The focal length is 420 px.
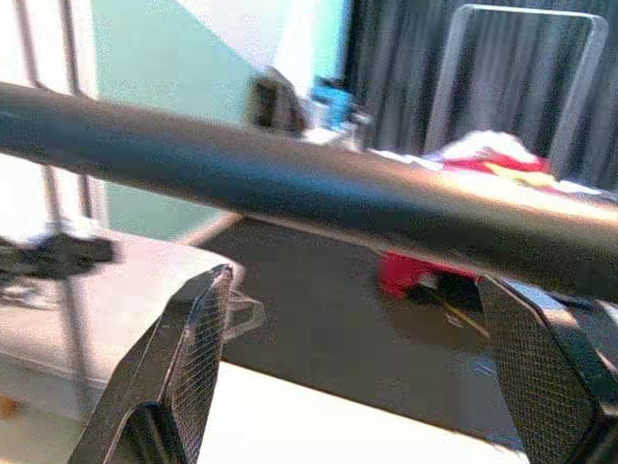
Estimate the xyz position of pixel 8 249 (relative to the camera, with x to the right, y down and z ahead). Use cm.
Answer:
(-60.0, 3.4, 82.6)

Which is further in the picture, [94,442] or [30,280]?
[30,280]

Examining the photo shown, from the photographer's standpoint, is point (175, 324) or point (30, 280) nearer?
point (175, 324)

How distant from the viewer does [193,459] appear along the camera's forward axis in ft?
0.26

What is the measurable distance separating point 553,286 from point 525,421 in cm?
3.0

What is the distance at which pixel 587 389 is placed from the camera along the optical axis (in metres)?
0.07

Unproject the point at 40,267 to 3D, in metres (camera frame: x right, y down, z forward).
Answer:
(-0.539, 0.072, 0.832)

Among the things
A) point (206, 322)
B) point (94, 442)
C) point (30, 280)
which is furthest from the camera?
point (30, 280)

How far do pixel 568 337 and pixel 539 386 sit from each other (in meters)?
0.01

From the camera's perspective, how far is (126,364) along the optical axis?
0.07m

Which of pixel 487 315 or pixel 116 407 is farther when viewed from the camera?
pixel 487 315

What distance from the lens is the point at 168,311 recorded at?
3.42 inches

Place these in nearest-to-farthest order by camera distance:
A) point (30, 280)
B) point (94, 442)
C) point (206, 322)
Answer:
point (94, 442), point (206, 322), point (30, 280)

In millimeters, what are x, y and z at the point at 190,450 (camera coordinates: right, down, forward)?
(-22, 41, 78)

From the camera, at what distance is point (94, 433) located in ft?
0.21

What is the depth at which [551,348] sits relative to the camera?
0.08 m

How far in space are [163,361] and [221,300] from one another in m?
0.03

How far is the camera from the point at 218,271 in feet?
0.34

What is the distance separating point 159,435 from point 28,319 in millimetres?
903

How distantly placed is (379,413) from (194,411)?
37.14 inches

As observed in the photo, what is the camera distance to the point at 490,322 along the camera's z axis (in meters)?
0.10

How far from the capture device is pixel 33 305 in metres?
0.82
